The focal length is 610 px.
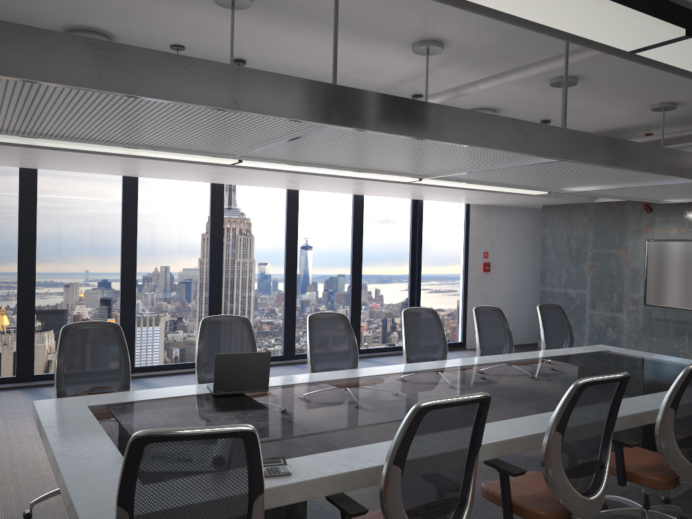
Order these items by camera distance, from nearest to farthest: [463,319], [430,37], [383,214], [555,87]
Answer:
[430,37]
[555,87]
[383,214]
[463,319]

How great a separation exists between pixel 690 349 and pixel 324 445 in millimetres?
7058

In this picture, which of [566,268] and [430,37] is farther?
[566,268]

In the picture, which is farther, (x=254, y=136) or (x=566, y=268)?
(x=566, y=268)

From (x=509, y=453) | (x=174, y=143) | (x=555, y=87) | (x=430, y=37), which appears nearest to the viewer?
(x=509, y=453)

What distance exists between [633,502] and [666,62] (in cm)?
281

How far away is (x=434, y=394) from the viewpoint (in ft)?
13.6

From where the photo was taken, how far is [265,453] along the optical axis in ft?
9.45

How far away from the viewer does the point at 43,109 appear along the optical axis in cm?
274

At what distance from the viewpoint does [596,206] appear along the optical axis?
31.1 ft

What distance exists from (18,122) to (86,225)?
15.4ft

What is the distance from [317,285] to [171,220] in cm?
240

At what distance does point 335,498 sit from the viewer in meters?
2.64

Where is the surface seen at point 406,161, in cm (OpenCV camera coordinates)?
(40, -65, 407)

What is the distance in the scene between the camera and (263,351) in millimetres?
8767

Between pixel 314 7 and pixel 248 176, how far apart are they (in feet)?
10.7

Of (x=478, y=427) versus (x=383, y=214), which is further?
(x=383, y=214)

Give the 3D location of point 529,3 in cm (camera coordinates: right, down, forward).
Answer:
(53, -74, 177)

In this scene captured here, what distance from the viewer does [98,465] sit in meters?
2.66

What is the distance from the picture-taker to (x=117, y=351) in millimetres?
4252

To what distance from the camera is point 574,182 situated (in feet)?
16.4

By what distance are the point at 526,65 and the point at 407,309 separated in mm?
2424

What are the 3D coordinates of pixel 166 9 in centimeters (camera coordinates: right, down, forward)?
(-125, -174, 424)
